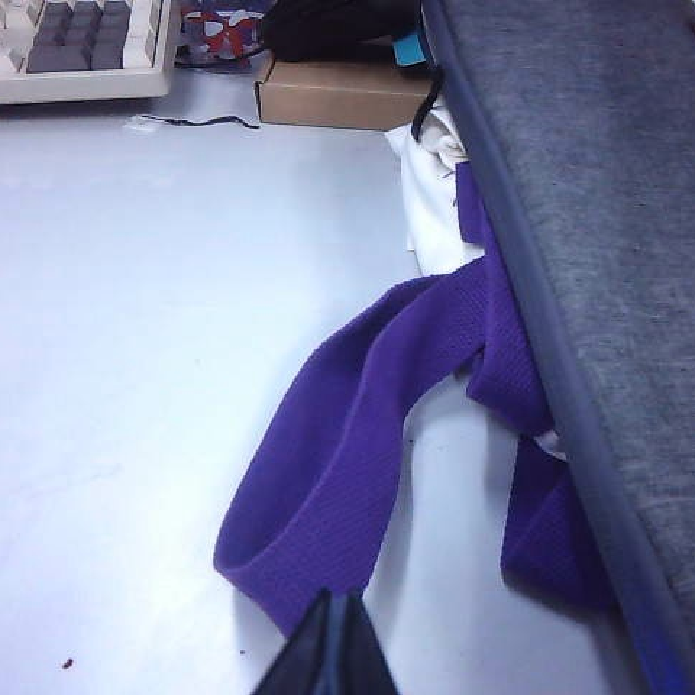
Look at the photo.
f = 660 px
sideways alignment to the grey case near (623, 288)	right: 77 millimetres
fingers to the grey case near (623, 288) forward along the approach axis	126 millimetres
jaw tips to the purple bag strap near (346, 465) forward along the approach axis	95 millimetres
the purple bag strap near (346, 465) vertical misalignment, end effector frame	down: 60 millimetres
